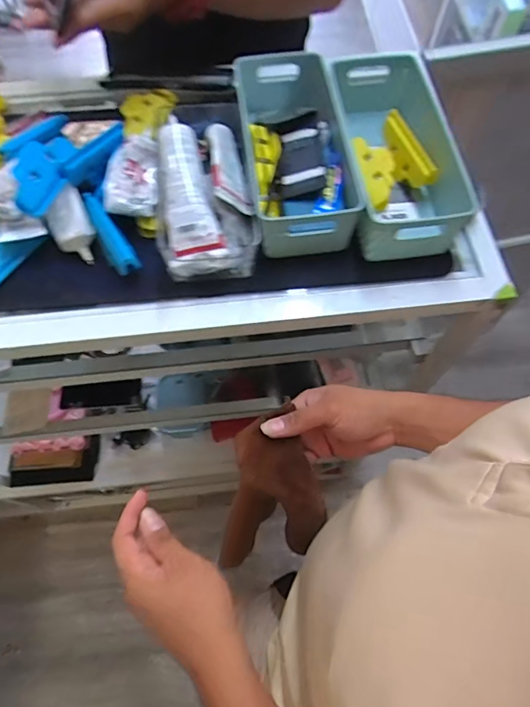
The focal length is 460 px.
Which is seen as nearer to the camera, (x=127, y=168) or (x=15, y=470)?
(x=127, y=168)

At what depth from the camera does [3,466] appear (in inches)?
43.82

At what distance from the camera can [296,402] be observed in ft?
1.543

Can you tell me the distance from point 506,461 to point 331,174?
35.0 centimetres

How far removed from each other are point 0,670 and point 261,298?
136.6 cm

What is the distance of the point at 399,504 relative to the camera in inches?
11.56

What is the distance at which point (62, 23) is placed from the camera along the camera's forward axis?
1.375ft

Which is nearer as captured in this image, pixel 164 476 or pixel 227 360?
pixel 227 360

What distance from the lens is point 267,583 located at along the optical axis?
4.153ft

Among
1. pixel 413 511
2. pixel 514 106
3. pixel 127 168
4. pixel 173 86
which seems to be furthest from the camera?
pixel 514 106

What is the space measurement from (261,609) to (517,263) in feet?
4.988

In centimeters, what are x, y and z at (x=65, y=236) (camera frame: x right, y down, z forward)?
(-20.4, -11.9, 46.9)

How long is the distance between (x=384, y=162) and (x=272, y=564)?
113.2 centimetres

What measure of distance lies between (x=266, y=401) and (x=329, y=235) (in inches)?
19.16

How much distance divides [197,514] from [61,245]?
3.639 ft

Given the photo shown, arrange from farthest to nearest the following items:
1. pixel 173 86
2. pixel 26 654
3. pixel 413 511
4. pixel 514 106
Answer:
pixel 26 654
pixel 514 106
pixel 173 86
pixel 413 511

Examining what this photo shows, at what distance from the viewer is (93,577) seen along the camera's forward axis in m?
1.328

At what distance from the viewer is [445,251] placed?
1.615ft

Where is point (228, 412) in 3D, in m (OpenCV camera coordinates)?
(-0.071, 0.116, 0.902)

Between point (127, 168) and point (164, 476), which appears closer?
point (127, 168)

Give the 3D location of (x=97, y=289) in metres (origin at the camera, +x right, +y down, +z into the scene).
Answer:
(-0.175, -0.067, 0.480)

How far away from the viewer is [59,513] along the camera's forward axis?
1.369 metres

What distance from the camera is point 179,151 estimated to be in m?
0.457
